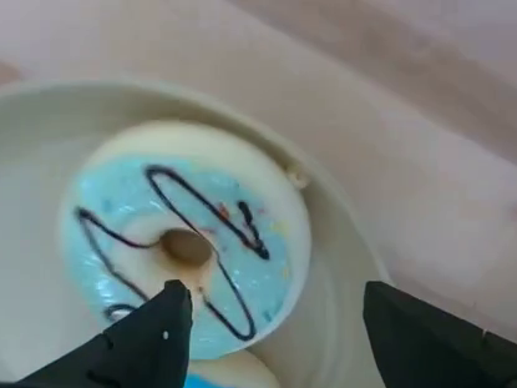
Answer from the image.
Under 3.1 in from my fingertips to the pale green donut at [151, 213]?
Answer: yes
